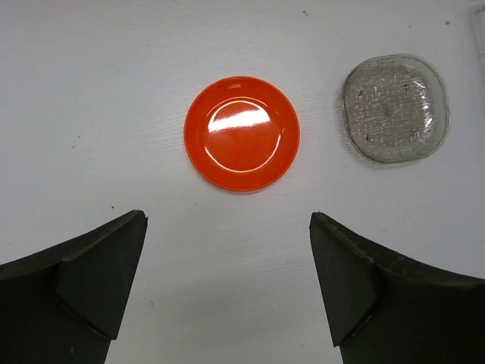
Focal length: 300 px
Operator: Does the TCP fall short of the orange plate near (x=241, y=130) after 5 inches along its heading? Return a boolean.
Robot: true
